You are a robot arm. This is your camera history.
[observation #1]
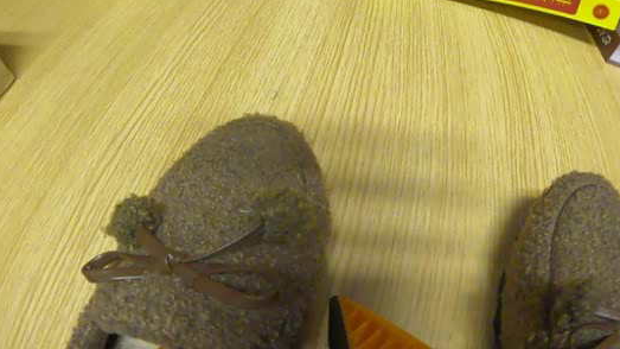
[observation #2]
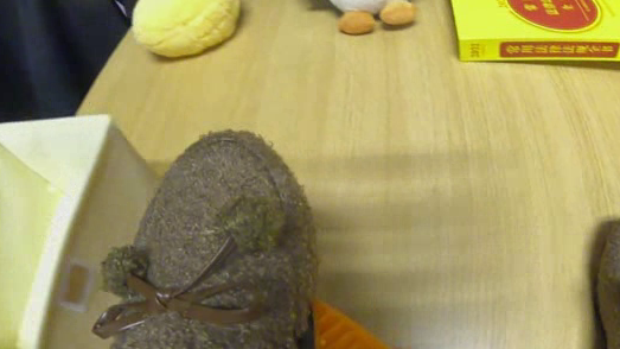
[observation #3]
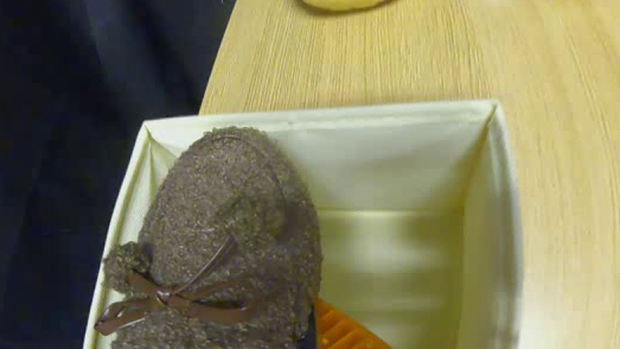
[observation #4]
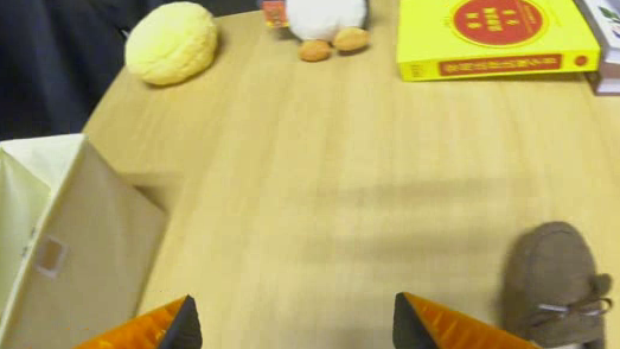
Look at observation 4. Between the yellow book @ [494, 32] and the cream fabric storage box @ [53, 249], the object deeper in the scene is the yellow book.
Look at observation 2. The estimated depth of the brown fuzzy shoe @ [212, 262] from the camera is 116 mm.
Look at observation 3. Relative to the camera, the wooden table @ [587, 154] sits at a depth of 298 mm.
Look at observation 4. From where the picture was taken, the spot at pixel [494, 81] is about 457 mm away.
